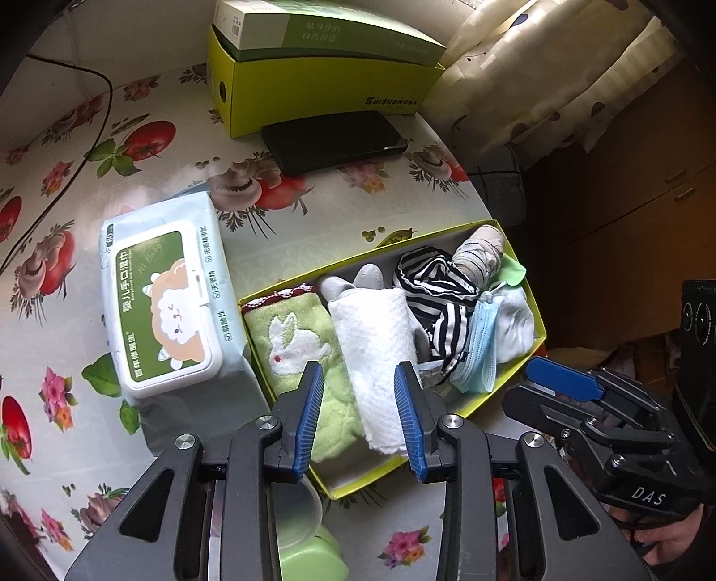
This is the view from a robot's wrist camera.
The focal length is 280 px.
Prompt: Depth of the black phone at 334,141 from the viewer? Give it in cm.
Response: Roughly 26.4 centimeters

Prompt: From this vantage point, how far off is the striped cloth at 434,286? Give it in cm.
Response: Roughly 22.4 centimeters

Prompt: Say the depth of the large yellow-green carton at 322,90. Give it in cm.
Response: Roughly 23.0 centimeters

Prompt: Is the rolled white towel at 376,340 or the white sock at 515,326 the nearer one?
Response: The rolled white towel

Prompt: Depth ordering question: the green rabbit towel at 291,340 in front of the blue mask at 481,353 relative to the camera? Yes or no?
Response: Yes

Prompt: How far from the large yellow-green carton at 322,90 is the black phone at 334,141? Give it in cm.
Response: Roughly 6.3 centimeters

